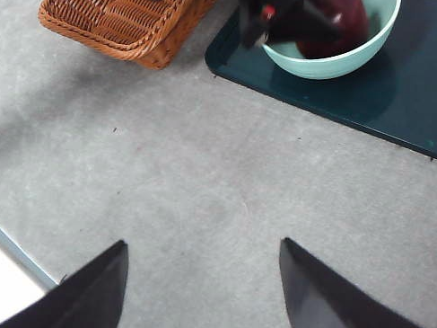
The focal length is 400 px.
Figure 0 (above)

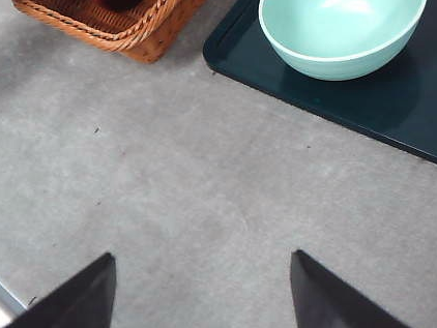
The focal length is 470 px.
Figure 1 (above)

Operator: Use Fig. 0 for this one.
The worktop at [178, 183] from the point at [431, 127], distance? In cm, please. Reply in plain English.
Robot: Around 21.7 cm, point to point.
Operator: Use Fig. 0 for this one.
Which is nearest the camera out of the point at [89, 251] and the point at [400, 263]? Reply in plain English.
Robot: The point at [400, 263], by the look of it.
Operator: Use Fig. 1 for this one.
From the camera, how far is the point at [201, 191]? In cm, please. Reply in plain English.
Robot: The depth is 37.2 cm.
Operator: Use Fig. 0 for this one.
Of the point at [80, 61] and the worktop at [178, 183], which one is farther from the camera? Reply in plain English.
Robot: It would be the point at [80, 61].
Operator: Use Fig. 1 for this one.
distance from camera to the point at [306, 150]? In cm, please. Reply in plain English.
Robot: About 36.5 cm.
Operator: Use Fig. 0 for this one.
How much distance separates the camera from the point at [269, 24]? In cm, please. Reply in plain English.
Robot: That's 31.2 cm.
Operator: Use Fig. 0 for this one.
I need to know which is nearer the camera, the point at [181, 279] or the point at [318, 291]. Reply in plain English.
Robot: Looks like the point at [318, 291].
